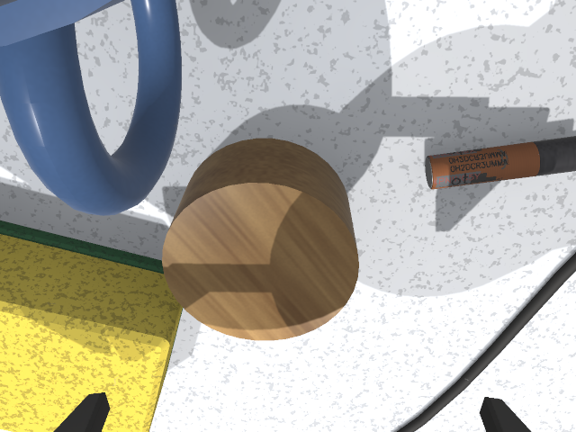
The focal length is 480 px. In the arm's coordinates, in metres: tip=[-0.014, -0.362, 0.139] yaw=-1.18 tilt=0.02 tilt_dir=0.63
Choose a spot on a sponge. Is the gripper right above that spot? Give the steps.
Sponge: pixel (80, 330)
Going straight down, the gripper lands at: (295, 284)
Gap right in the picture ≈ -0.063 m
Gap up in the picture ≈ 0.013 m, after correcting for the viewing angle (in raw pixels, the point is below the landing spot)
Picture right, in the arm's axes = (cos(yaw), sin(yaw)) = (cos(-1.18), sin(-1.18)) = (0.381, -0.925)
Picture up, in the arm's axes = (-sin(yaw), cos(yaw)) = (0.925, 0.381)
Move = gap right · picture right + gap up · picture up = -0.063 · (0.381, -0.925) + 0.013 · (0.925, 0.381) = (-0.012, 0.063) m
Target = tip + move = (-0.014, -0.362) + (-0.012, 0.063) = (-0.026, -0.299) m
Length of the move = √((-0.012)² + 0.063²) = 0.064 m
Lined up (within 0.02 m)? 0.064 ≥ 0.02, so no
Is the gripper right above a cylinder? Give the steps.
Cylinder: pixel (262, 242)
Going straight down, the gripper lands at: (295, 284)
Gap right in the picture ≈ -0.010 m
Gap up in the picture ≈ 0.040 m
Picture right, in the arm's axes = (cos(yaw), sin(yaw)) = (cos(-1.18), sin(-1.18)) = (0.381, -0.925)
Picture up, in the arm's axes = (-sin(yaw), cos(yaw)) = (0.925, 0.381)
Move = gap right · picture right + gap up · picture up = -0.010 · (0.381, -0.925) + 0.040 · (0.925, 0.381) = (0.033, 0.024) m
Target = tip + move = (-0.014, -0.362) + (0.033, 0.024) = (0.019, -0.338) m
Length of the move = √(0.033² + 0.024²) = 0.041 m
Lined up (within 0.02 m)? 0.041 ≥ 0.02, so no
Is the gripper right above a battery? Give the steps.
Battery: pixel (501, 163)
Going straight down, the gripper lands at: (295, 284)
Gap right in the picture ≈ 0.061 m
Gap up in the picture ≈ 0.055 m
Picture right, in the arm's axes = (cos(yaw), sin(yaw)) = (cos(-1.18), sin(-1.18)) = (0.381, -0.925)
Picture up, in the arm's axes = (-sin(yaw), cos(yaw)) = (0.925, 0.381)
Move = gap right · picture right + gap up · picture up = 0.061 · (0.381, -0.925) + 0.055 · (0.925, 0.381) = (0.074, -0.035) m
Target = tip + move = (-0.014, -0.362) + (0.074, -0.035) = (0.060, -0.397) m
Length of the move = √(0.074² + (-0.035)²) = 0.082 m
Lined up (within 0.02 m)? 0.082 ≥ 0.02, so no
